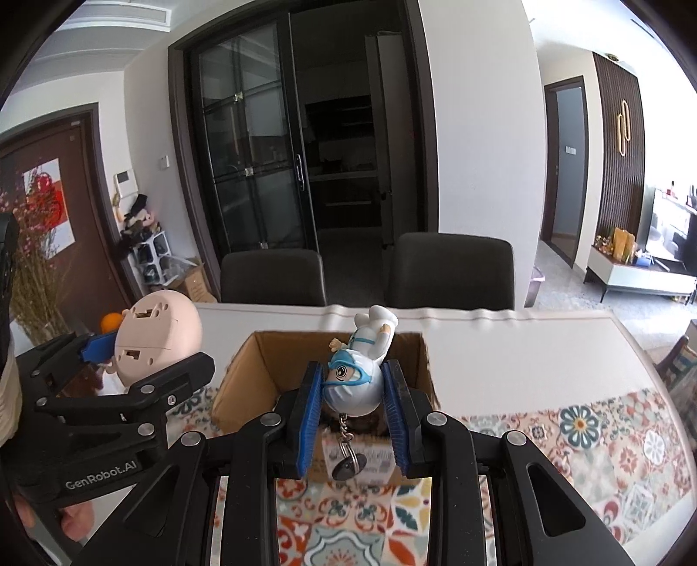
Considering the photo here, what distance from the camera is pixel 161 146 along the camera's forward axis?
1267 mm

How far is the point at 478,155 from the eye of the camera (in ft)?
3.51

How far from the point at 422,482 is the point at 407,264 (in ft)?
1.99

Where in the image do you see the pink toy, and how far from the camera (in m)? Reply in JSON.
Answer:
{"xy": [153, 344], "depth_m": 0.116}

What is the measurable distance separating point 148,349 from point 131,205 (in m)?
2.23

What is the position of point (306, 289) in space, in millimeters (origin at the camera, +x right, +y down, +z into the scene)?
(-125, -29, 722)

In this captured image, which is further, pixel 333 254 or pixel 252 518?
pixel 333 254

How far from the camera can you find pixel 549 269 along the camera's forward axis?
2.24 meters

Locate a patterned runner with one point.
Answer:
(610, 440)

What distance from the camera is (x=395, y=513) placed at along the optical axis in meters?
0.26

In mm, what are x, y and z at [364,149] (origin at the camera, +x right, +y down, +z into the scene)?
(152, -1878, 2971)

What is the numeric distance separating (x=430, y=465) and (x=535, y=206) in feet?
5.04

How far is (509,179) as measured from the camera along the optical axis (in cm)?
109.7

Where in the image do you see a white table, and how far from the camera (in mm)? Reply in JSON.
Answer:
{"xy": [523, 348], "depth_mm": 471}

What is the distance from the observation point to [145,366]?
109mm

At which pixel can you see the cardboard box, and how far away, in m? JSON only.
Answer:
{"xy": [244, 379], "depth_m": 0.327}

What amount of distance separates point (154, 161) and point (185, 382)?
6.796 ft

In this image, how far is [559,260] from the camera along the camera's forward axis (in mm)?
2391

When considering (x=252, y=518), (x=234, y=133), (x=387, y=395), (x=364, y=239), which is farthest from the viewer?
(x=364, y=239)

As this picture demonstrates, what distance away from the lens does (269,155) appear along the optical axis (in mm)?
1361

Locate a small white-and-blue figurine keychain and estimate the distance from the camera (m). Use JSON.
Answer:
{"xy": [355, 375], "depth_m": 0.107}

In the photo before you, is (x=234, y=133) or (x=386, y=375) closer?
(x=386, y=375)
